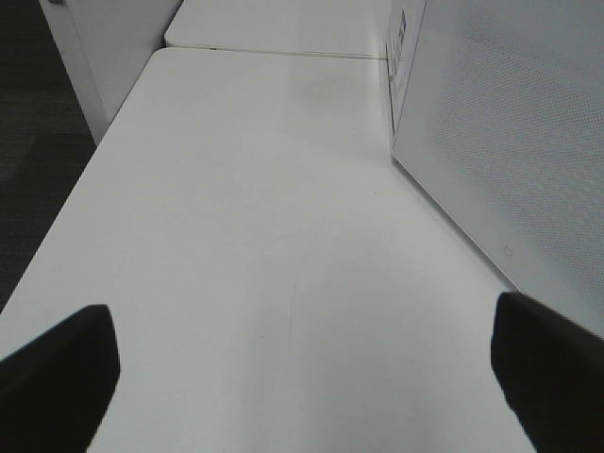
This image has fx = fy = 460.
Operator: Give the depth of the surface at 341,265 relative to the camera.
Robot: 44.0 cm
Operator: Give the depth of the surface at 374,335 relative to the camera.
Robot: 39.1 cm
Operator: Give the depth of the surface at 598,40 relative to the camera.
Robot: 27.9 cm
Operator: Give the depth of the surface at 494,221 relative to the camera.
Robot: 41.6 cm
